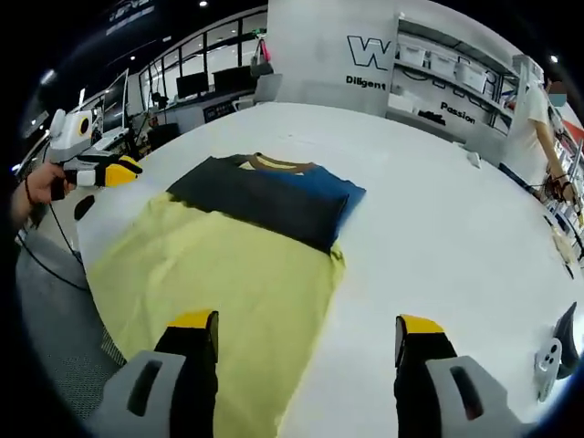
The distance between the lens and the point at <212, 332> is 8.1 centimetres.
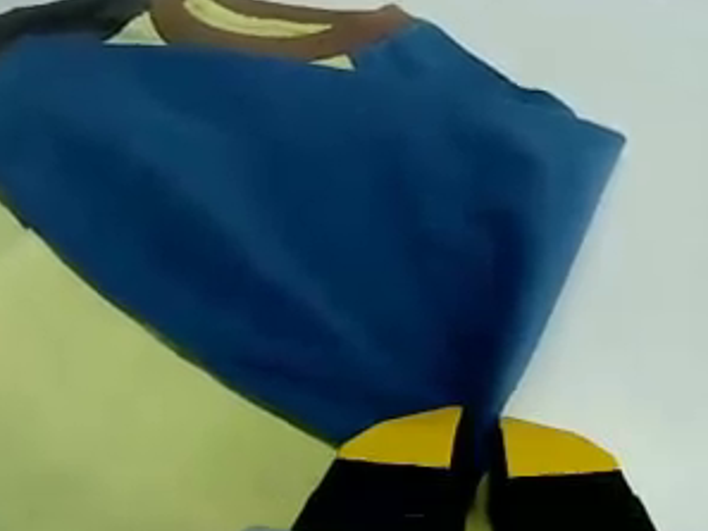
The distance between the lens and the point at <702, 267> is 14.2 centimetres.
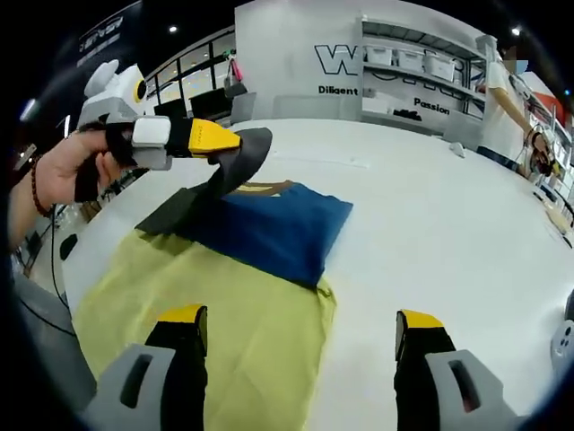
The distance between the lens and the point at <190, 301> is 16.6 centimetres.
